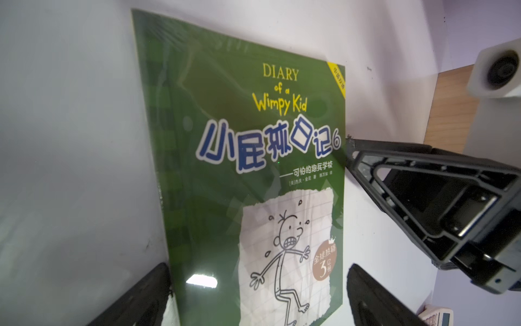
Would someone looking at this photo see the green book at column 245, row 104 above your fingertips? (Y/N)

Y.

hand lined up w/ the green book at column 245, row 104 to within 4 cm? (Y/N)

N.

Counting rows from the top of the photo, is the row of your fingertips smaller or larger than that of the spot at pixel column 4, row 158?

The row number is larger for the fingertips.

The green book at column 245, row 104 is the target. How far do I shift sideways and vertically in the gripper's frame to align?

Move the gripper 1 cm left and 7 cm up.

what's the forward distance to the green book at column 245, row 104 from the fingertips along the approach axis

That'd be 4 cm.

